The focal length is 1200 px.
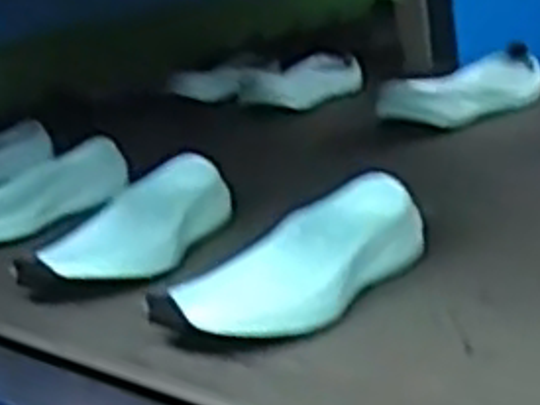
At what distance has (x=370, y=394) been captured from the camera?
0.564 m

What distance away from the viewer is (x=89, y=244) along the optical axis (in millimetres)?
792

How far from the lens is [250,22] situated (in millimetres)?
1335

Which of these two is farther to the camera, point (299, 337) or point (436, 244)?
point (436, 244)

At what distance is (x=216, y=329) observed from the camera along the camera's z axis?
0.628m

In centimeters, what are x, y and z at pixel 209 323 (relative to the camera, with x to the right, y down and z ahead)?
(-3.2, 6.3, 62.7)

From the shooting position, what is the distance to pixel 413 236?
72.7 centimetres

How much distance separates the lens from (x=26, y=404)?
612 millimetres

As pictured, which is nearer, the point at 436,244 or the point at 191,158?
the point at 436,244

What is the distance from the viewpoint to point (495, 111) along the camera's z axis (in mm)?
1092

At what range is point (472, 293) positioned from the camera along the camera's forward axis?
673mm

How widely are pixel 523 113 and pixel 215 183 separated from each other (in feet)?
1.128

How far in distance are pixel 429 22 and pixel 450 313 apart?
0.817 m

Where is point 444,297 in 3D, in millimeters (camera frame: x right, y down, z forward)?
(98, 53, 669)

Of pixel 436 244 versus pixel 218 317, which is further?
pixel 436 244

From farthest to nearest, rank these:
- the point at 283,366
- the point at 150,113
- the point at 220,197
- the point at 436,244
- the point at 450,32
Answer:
the point at 450,32 → the point at 150,113 → the point at 220,197 → the point at 436,244 → the point at 283,366

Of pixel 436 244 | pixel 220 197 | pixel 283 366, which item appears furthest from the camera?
pixel 220 197

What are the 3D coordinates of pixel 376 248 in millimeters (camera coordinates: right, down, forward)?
(62, 27, 699)

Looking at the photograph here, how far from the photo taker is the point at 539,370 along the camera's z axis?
1.853ft

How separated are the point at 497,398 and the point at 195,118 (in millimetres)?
640

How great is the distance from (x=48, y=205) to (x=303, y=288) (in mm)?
374

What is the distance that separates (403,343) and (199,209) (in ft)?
0.903

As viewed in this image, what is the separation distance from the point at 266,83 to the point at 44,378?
676mm
